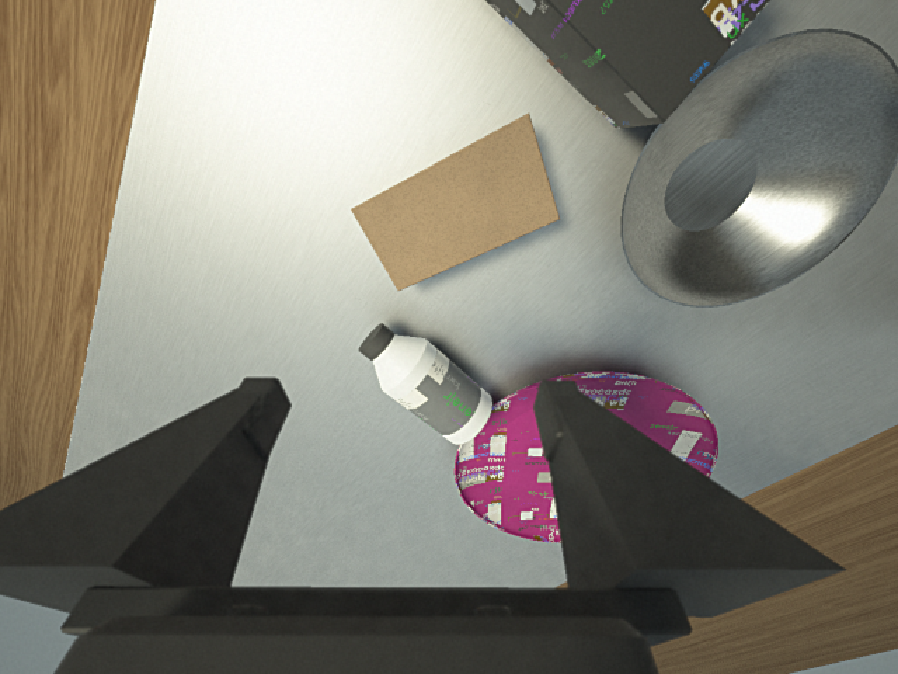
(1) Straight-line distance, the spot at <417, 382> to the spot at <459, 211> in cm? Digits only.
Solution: 13.0
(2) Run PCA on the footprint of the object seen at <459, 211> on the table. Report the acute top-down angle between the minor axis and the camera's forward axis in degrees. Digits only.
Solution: 25
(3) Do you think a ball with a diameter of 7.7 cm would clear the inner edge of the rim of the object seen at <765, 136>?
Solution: Yes.
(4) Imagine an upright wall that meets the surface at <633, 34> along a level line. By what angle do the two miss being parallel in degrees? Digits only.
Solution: 90
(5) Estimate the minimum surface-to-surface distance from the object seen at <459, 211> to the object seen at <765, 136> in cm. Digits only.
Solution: 3.6
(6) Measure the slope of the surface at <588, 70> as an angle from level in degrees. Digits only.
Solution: 90
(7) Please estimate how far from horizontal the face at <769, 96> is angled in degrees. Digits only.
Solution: 36
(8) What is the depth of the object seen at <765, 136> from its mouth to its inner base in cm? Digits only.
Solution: 3.8
